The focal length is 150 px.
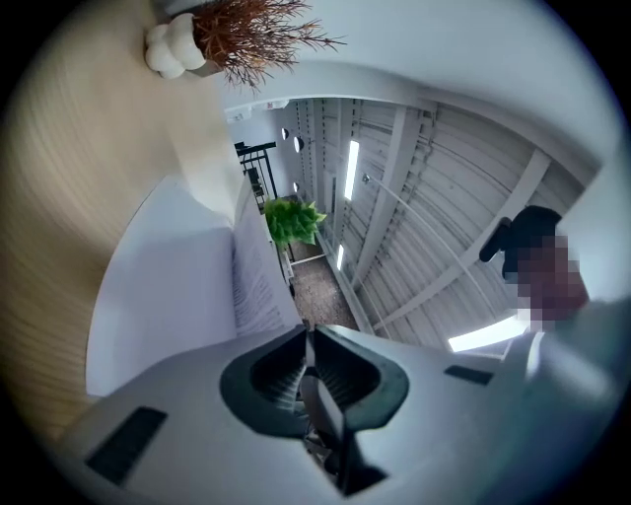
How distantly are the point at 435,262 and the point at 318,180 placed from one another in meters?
4.232

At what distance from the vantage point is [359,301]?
184.67 inches

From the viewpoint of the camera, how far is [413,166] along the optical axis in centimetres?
187.4

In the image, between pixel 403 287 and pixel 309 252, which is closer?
pixel 403 287

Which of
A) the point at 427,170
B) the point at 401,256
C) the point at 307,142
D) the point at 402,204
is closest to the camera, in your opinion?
the point at 427,170

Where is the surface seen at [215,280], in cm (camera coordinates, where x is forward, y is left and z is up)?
(18.2, 13.9, -3.9)

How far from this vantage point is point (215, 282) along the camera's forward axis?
0.592 feet

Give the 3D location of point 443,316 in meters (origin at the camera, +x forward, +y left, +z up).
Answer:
(2.009, -2.206, -1.113)

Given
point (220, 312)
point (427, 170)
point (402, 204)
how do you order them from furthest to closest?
1. point (402, 204)
2. point (427, 170)
3. point (220, 312)

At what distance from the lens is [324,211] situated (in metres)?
5.198

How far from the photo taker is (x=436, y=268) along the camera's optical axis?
2.039 m

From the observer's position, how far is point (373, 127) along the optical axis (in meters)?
2.311

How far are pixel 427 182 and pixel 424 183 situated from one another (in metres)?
0.056

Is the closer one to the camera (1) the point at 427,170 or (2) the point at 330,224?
(1) the point at 427,170

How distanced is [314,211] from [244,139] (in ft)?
18.312

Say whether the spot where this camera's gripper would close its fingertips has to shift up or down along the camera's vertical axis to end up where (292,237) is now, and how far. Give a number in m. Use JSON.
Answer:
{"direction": "up", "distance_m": 0.110}

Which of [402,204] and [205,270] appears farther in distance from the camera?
[402,204]

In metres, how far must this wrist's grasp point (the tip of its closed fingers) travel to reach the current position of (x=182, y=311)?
0.147

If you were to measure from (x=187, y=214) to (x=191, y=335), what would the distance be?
17.1cm

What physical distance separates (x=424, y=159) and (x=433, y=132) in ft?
1.310

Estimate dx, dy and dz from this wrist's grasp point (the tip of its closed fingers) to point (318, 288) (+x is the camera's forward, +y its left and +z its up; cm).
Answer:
(443.7, -8.7, -107.8)

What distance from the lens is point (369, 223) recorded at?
11.565 feet

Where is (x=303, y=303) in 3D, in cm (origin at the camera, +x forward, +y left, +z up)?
(432.8, 38.1, -153.8)

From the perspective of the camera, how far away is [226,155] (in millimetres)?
475

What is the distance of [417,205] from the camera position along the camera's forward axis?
81.89 inches

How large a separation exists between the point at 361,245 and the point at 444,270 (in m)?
2.293

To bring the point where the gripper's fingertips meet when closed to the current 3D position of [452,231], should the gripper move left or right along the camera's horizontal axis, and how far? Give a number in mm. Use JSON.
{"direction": "right", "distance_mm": 1853}
